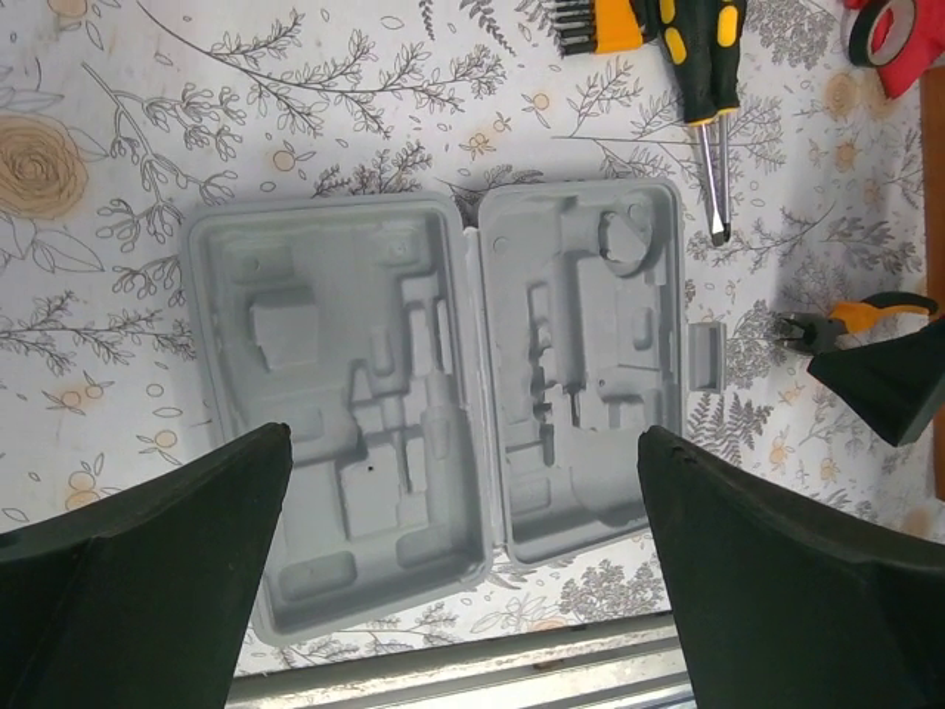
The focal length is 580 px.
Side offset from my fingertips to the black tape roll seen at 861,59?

0.253 metres right

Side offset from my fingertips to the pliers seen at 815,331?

0.228 metres right

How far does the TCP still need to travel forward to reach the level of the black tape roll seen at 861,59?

0.303 metres

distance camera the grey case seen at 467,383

0.294 metres

